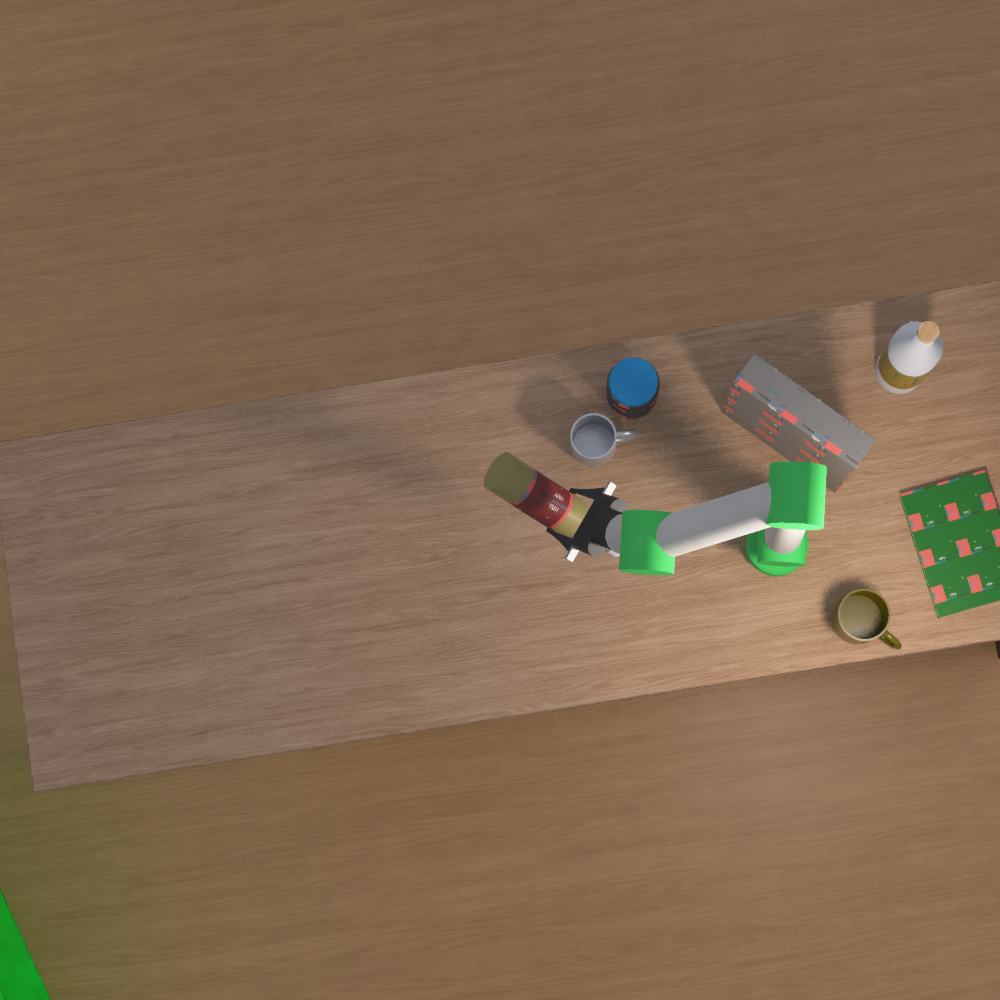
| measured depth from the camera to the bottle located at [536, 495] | 3.0 m. |
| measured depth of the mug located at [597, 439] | 3.4 m. |
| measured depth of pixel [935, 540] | 3.3 m. |
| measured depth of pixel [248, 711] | 3.3 m. |
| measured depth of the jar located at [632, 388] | 3.3 m. |
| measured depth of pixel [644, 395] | 3.2 m. |
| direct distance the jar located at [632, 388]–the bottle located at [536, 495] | 0.3 m. |
